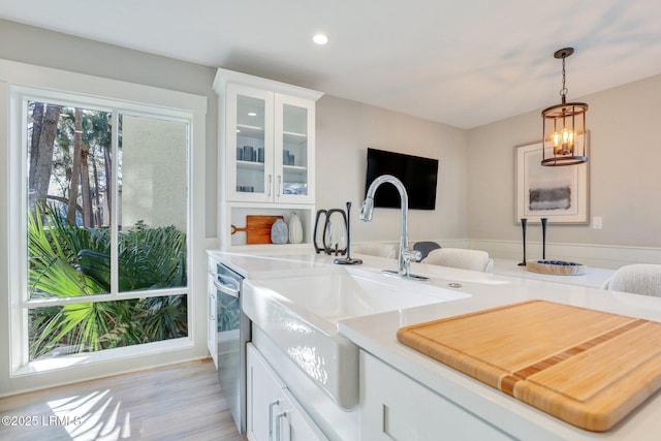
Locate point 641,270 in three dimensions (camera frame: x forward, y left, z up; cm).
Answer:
(113, -111, -18)

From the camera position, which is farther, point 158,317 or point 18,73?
point 158,317

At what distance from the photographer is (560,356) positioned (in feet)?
1.57

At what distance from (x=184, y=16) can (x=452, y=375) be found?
245cm

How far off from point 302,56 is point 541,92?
7.85 feet

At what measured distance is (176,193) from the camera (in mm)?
2678

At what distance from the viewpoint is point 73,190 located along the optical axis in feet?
7.66

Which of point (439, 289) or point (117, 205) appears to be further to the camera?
point (117, 205)

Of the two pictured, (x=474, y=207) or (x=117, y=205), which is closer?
(x=117, y=205)

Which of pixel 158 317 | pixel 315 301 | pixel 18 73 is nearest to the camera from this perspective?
pixel 315 301

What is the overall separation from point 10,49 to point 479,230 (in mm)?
4789

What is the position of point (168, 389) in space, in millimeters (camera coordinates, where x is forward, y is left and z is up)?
(2141, 1099, -1152)

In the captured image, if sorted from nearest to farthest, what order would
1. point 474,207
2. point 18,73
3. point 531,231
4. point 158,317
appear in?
point 18,73, point 158,317, point 531,231, point 474,207

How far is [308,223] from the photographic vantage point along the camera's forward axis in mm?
2836

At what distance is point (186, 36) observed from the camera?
2.24 m

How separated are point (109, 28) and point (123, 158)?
0.90 metres

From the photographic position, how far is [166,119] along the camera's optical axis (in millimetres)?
2639

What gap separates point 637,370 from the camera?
43 cm

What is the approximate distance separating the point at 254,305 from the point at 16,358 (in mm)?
2124

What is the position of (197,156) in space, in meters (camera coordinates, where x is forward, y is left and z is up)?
(2.63, 1.11, 0.53)

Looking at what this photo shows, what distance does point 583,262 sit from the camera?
3.21m

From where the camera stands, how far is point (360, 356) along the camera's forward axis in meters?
0.64

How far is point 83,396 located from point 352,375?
2315mm
